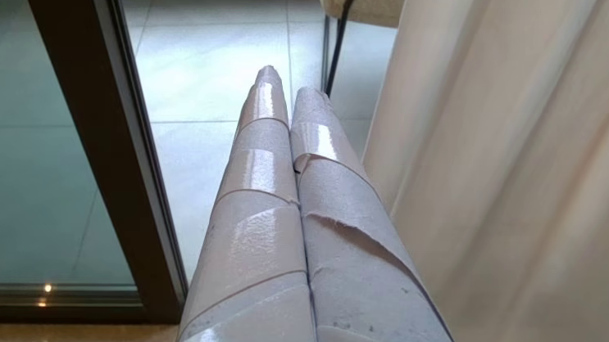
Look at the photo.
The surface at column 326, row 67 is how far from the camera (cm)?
187.4 cm.
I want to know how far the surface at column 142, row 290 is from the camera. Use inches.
43.6 in.
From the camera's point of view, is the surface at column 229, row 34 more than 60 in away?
Yes.
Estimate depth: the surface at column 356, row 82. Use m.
1.856 m.
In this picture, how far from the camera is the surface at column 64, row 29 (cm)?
62.6 cm.
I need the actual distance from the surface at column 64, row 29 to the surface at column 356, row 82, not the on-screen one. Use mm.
1323 mm.
